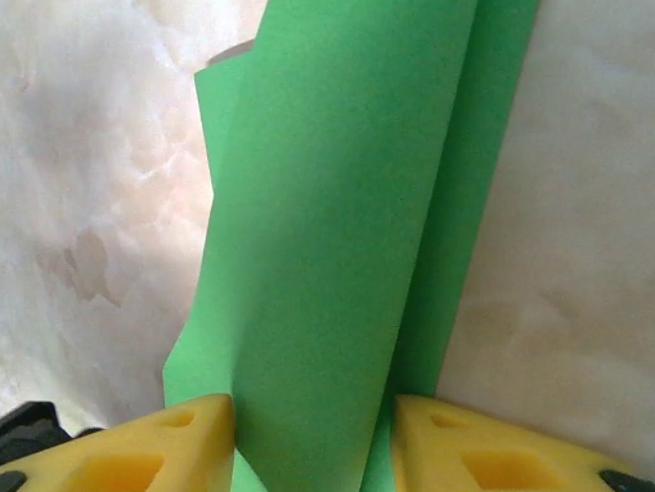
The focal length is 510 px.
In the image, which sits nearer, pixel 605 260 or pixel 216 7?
pixel 605 260

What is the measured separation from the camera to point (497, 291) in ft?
0.254

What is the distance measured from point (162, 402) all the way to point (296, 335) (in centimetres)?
9.8

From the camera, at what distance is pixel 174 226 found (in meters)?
0.137

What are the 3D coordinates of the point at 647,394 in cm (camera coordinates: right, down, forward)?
(4.1, 1.9, 6.7)

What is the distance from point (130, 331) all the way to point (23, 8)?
0.124m

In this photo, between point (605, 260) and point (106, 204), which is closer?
point (605, 260)

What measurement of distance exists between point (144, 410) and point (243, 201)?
0.117 metres

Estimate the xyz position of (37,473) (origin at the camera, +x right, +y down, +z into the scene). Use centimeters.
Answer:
(-3.7, 2.9, 6.4)

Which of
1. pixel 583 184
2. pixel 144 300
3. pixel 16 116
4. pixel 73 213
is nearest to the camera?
pixel 583 184

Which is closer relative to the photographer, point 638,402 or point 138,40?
point 638,402

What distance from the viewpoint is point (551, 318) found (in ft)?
0.239

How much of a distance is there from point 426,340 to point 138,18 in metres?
0.109

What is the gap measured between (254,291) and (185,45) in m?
0.065

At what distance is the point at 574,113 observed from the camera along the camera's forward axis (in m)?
0.065

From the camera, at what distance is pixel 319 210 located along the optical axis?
0.079m

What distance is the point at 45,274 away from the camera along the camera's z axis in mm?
218

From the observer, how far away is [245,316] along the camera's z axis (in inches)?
3.64

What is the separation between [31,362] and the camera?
0.262 metres

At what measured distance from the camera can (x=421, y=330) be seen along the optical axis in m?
0.085

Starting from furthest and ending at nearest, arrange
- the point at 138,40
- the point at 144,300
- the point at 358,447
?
the point at 144,300 > the point at 138,40 > the point at 358,447

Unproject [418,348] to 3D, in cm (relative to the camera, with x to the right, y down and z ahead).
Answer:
(1.5, 1.7, 8.6)

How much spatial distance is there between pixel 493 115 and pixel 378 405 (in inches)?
2.03
